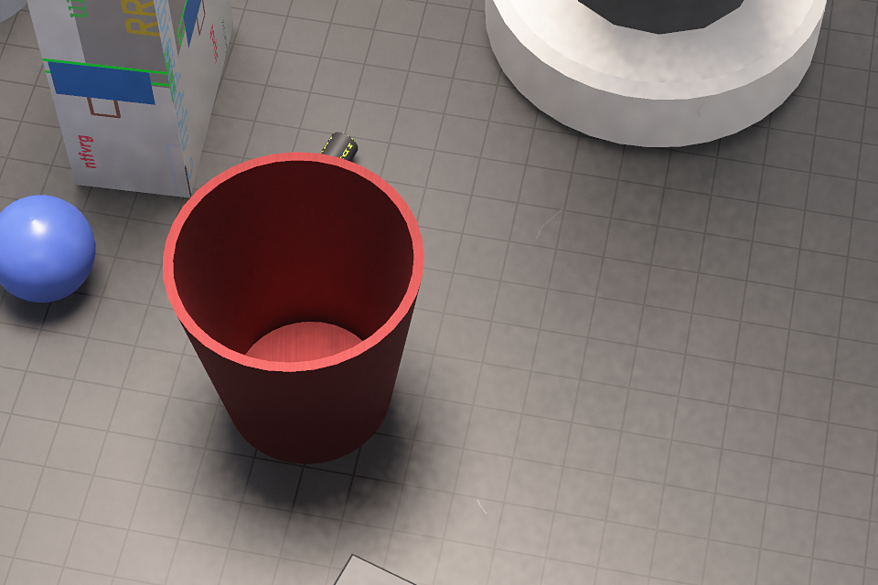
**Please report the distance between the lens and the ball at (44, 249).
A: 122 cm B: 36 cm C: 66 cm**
C

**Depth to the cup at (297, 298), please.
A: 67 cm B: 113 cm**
A

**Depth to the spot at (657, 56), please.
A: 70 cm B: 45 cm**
A

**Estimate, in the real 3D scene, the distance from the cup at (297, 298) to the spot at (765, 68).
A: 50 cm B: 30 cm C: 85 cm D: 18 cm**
D

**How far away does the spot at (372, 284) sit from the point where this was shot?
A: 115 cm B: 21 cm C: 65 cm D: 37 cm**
C

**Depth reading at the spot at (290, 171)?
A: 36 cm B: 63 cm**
B

